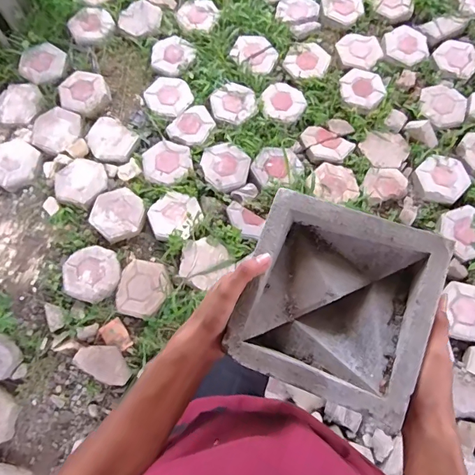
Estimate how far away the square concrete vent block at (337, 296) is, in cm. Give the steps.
Edge pixels: (367, 213), (308, 392)
Physical size ≈ 20.9 cm
Apparent size = √((367 - 308)² + (392 - 213)²) = 188 px
Focal length ≈ 400 px
Distance = focal length · physical size / apparent size = 400 · 20.9 / 188 = 44.5 cm
